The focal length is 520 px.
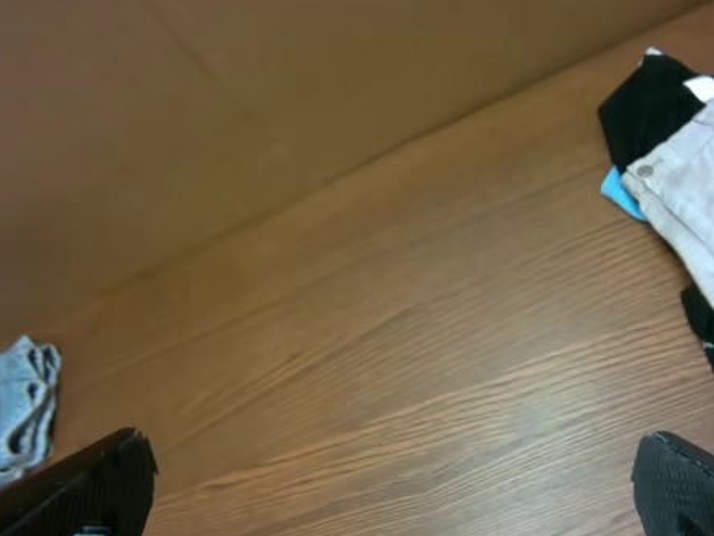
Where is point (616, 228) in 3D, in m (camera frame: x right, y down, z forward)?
(0.300, -0.046, 0.576)

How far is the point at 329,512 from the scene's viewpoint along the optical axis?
1.877 feet

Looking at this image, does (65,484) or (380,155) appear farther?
(380,155)

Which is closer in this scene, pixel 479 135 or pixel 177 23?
pixel 177 23

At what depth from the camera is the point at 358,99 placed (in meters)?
0.68

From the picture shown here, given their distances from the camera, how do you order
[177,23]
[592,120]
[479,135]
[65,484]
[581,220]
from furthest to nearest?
[479,135] → [592,120] → [581,220] → [177,23] → [65,484]

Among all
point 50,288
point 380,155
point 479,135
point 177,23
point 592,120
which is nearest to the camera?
point 177,23

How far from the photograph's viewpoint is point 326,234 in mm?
754

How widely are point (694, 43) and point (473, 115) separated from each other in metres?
0.30

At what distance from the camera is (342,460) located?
1.946 feet

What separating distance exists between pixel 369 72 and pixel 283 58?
0.11m

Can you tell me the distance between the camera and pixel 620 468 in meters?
0.47

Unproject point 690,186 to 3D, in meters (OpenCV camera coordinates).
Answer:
(0.340, -0.083, 0.499)

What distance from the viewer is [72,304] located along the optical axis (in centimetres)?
92.3

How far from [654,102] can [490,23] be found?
0.22 m

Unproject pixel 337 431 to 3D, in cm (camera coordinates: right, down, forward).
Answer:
(-2.1, 19.4, 61.1)

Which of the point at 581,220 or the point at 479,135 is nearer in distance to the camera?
the point at 581,220

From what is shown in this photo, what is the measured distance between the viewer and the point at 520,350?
561 millimetres

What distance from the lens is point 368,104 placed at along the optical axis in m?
0.69

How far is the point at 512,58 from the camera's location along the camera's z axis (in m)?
0.68

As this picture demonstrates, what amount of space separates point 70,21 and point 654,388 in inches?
26.42

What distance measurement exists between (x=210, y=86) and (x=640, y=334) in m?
0.55

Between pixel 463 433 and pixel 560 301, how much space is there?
0.598ft
